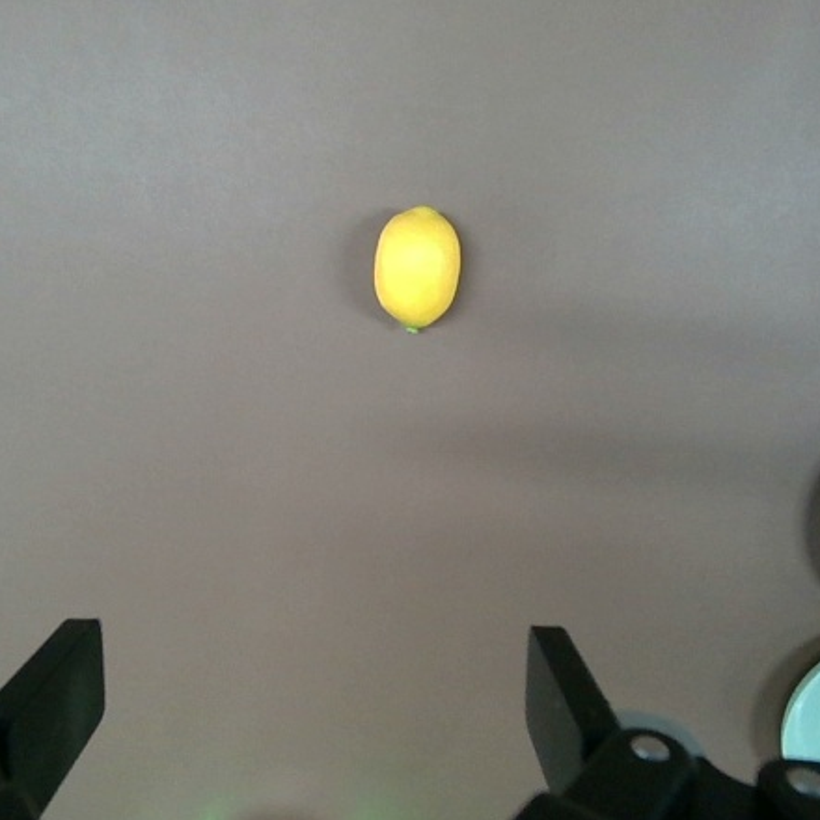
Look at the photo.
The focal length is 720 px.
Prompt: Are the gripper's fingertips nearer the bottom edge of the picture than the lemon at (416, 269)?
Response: yes

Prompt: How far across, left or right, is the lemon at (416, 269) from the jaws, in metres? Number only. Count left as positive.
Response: -0.048

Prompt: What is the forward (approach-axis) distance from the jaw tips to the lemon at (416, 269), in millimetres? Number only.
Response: 358

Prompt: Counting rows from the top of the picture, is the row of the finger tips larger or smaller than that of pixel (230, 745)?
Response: smaller

